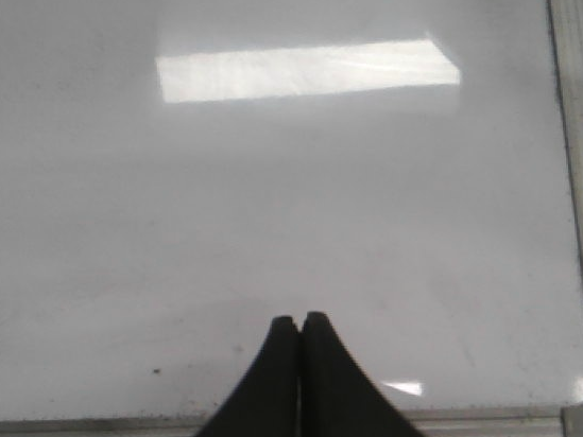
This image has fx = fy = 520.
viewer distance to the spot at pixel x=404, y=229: 165 millimeters.
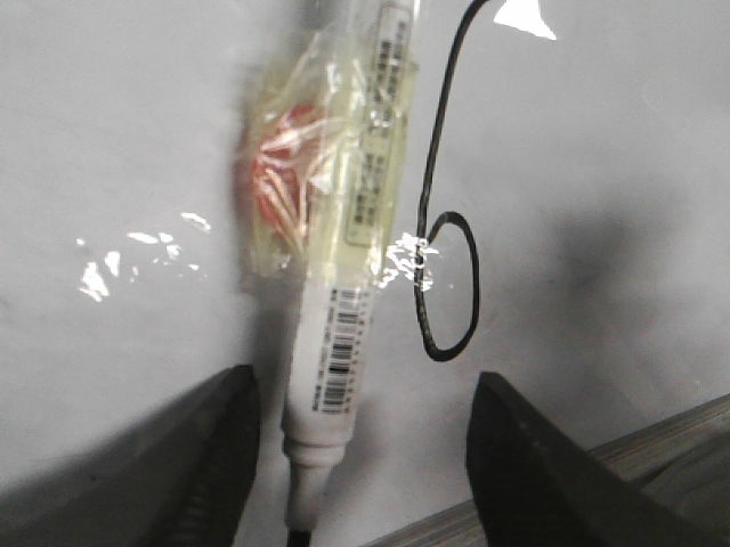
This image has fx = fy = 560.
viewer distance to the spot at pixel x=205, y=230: 115 millimeters.
